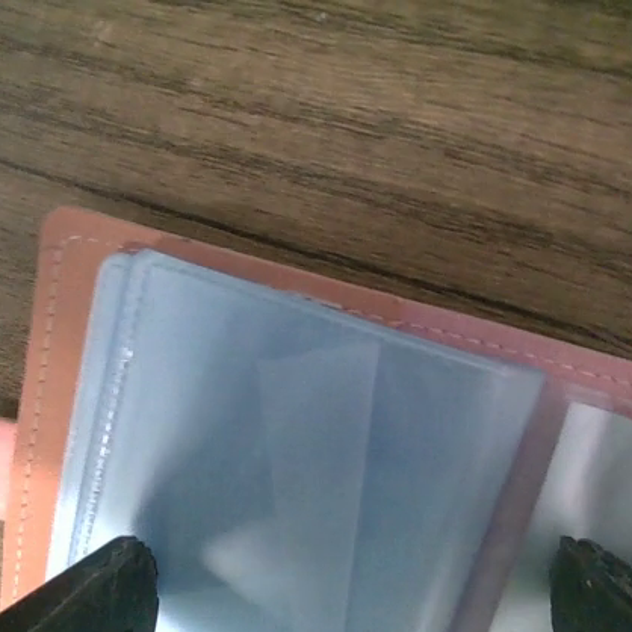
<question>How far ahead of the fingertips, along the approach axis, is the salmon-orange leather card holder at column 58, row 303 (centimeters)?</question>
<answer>The approach-axis offset between the TCP and the salmon-orange leather card holder at column 58, row 303 is 2.4 centimeters.</answer>
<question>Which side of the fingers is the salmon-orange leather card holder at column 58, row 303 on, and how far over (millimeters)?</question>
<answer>In the left-right direction, the salmon-orange leather card holder at column 58, row 303 is displaced from the claw by 52 millimeters to the left.</answer>
